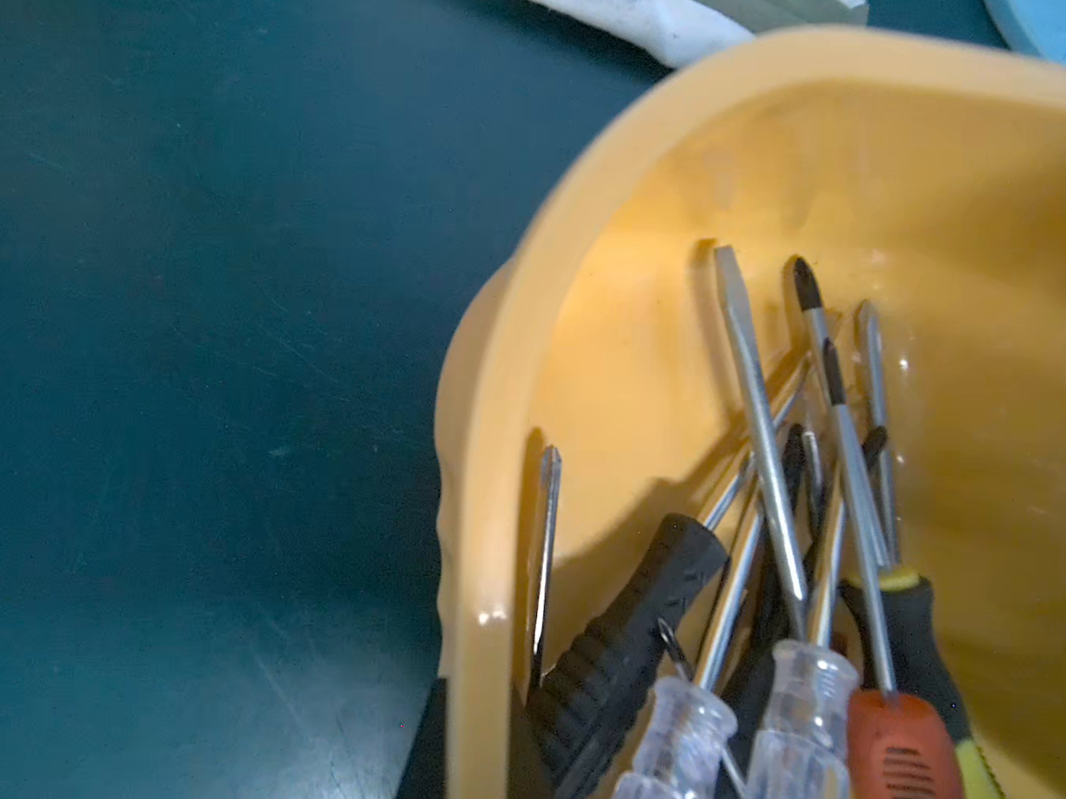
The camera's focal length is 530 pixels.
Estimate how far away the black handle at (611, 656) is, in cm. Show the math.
True size ≈ 1.7 cm
Edge pixels: (578, 636), (652, 682)
Apparent size = √((652 - 578)² + (682 - 636)²) = 87 px
Depth = focal length × true size / apparent size = 530 × 1.7 / 87 = 10.4 cm
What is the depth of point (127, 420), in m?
0.15
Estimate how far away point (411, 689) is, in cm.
15.0
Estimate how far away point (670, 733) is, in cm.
10.2
